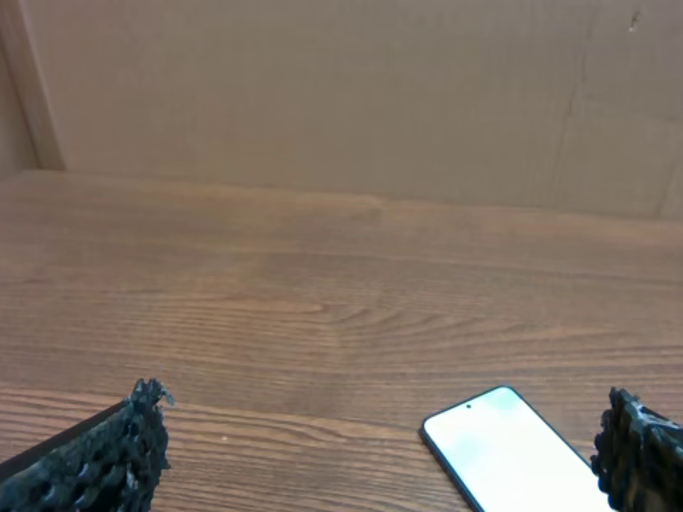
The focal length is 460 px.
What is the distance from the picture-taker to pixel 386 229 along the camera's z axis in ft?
1.76

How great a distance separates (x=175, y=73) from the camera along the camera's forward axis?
59.3 cm

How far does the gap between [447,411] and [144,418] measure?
0.24m

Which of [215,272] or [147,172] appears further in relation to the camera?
[147,172]

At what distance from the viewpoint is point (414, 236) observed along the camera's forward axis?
52.2cm

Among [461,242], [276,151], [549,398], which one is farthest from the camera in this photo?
[276,151]

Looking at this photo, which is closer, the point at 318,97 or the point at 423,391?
the point at 423,391

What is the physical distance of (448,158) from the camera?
584 mm

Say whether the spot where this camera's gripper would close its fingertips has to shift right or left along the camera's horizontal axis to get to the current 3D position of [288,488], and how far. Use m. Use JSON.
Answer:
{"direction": "left", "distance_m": 0.038}

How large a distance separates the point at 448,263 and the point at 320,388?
20.8cm

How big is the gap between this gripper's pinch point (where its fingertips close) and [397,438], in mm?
211

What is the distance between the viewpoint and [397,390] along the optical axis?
0.32 meters

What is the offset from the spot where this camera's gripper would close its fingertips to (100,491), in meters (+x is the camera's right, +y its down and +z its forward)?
(-0.050, 0.006, -0.012)

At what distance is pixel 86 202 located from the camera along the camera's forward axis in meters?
0.60

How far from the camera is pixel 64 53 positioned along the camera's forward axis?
607 mm

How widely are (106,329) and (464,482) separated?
296mm

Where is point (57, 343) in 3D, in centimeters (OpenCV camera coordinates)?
(-21.5, 6.7, 37.3)

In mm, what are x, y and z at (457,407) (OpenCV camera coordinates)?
(76, 100, 297)

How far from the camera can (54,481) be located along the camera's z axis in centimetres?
7.0

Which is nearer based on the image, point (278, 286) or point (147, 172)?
point (278, 286)

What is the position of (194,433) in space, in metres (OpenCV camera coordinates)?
(-0.091, 0.110, 0.297)

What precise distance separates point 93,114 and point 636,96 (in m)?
0.69

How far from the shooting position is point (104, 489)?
0.275ft

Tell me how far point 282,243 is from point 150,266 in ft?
0.43

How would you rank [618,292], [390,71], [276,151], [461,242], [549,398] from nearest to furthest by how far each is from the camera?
1. [549,398]
2. [618,292]
3. [461,242]
4. [390,71]
5. [276,151]

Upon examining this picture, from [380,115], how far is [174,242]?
0.28 metres

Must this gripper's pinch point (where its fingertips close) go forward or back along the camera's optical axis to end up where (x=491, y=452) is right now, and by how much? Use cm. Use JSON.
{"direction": "forward", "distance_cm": 17.2}
